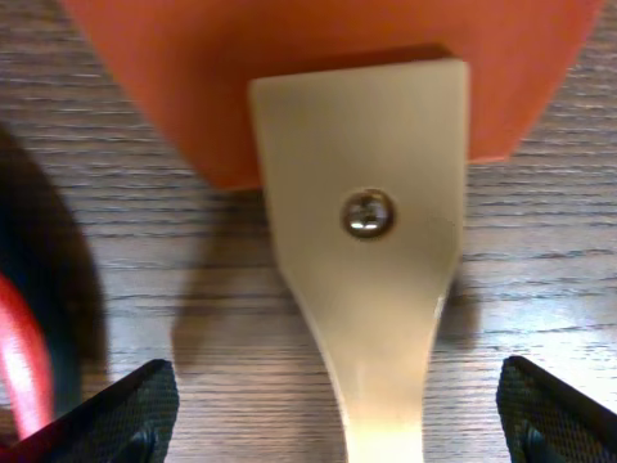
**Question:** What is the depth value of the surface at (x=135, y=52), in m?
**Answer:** It's roughly 0.066 meters from the lens.

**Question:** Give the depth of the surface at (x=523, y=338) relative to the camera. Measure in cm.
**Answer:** Its depth is about 10.0 centimeters.

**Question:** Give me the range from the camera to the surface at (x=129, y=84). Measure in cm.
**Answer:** It's 6.8 centimeters away.

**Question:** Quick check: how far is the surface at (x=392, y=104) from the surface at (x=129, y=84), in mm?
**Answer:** I'd say 42 millimeters.

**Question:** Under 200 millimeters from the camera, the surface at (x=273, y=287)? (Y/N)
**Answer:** Y

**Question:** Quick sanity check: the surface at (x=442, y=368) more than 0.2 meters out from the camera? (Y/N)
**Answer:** N

